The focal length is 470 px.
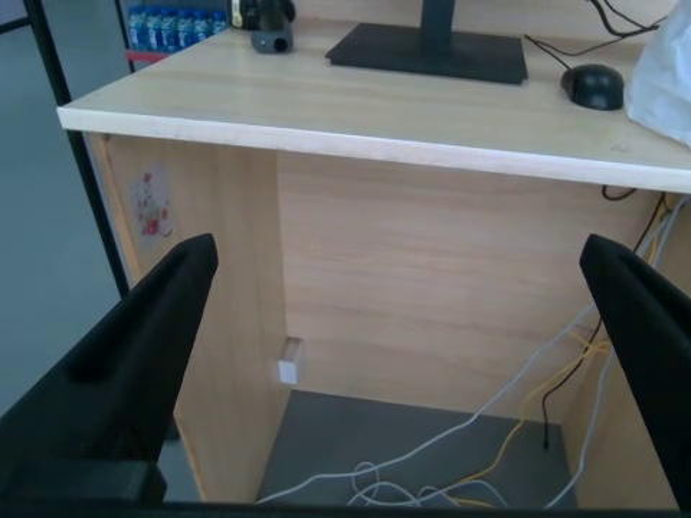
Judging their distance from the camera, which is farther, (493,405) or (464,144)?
(493,405)

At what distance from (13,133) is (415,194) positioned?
243.7 cm

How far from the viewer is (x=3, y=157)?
2285 mm

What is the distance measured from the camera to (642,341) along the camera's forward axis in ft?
0.333

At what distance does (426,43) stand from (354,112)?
0.807 ft

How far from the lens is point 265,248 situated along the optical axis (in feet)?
3.012

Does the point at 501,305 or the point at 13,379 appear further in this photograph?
the point at 13,379

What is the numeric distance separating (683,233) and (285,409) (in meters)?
0.990

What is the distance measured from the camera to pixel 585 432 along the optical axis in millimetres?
1054

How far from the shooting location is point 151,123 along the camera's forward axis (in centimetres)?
39.3

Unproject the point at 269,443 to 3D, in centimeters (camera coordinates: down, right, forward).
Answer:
(45.1, -18.6, 114.2)

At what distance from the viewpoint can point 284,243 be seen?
1.011 meters

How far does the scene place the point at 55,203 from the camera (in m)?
2.024

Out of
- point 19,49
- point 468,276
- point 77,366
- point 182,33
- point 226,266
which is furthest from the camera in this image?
point 19,49

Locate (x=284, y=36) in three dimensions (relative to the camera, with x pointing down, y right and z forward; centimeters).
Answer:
(-26.2, -7.3, 56.4)

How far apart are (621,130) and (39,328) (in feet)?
5.568

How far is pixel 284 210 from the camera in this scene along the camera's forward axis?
0.960m

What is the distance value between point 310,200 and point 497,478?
0.793 meters

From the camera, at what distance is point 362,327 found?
112.8 cm

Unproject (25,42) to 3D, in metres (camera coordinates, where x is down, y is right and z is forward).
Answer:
(-1.507, -2.227, 3.383)

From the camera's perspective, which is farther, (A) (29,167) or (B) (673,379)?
(A) (29,167)

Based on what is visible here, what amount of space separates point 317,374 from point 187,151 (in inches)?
32.28

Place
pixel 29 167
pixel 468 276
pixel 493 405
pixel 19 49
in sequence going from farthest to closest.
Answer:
pixel 19 49 > pixel 29 167 > pixel 493 405 > pixel 468 276
